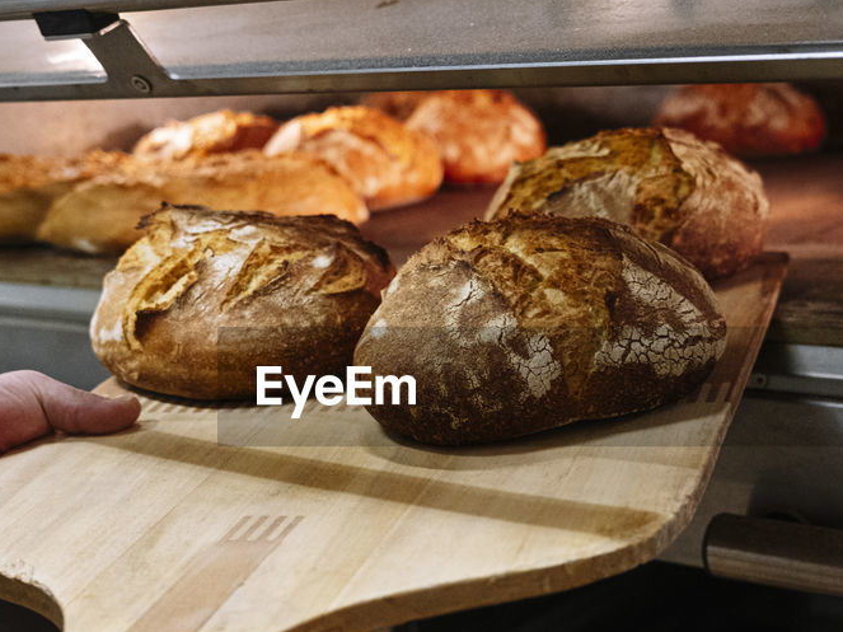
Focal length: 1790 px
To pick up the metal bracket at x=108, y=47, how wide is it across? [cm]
About 3.3 cm

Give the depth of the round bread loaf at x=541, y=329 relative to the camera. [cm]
About 108.2 cm

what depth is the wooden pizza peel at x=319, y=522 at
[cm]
About 102.1 cm

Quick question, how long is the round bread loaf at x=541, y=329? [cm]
About 22.2 cm

